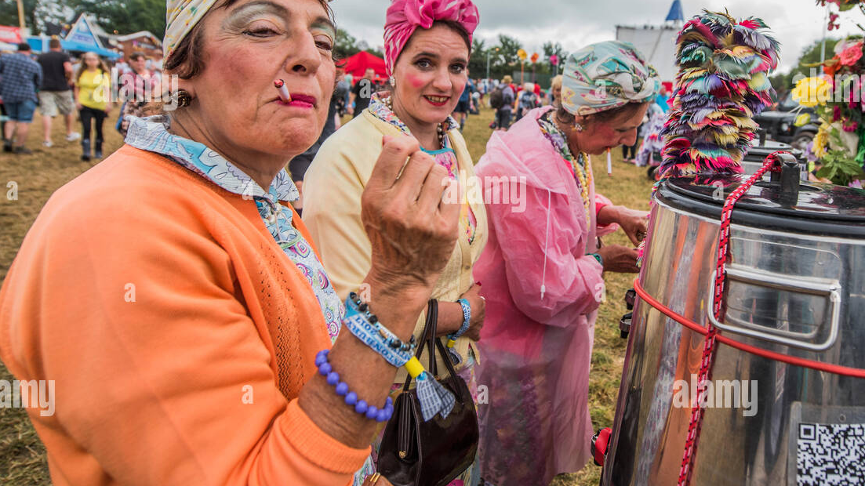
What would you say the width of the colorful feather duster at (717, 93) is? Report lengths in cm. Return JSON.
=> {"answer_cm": 16.1}
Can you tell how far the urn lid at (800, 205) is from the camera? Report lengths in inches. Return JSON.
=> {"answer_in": 28.4}
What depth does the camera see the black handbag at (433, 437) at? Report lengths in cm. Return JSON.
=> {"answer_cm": 91.0}
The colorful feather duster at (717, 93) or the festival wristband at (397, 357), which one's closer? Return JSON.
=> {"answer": "festival wristband"}
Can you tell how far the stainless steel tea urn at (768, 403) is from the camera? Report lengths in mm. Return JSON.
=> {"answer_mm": 660}
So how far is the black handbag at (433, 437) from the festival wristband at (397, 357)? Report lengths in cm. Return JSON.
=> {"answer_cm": 37.1}
